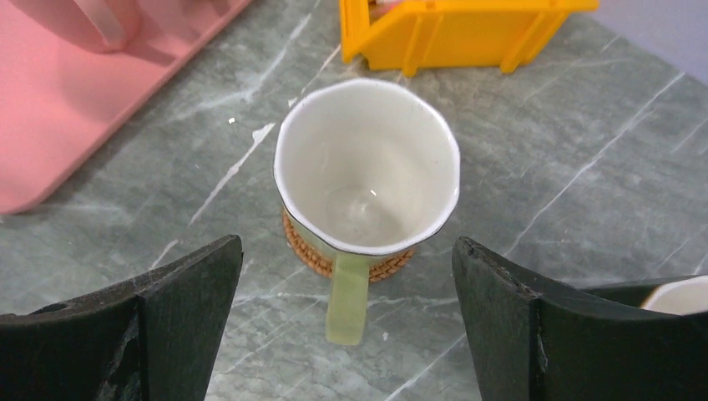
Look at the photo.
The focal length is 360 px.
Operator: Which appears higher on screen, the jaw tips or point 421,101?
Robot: Point 421,101 is higher in the picture.
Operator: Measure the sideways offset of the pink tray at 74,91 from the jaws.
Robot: Approximately 21.9 cm to the left.
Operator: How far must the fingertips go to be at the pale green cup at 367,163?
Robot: roughly 9.1 cm
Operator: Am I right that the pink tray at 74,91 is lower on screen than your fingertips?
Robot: No.
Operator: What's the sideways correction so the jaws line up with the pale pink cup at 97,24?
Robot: About 15.6 cm to the left.
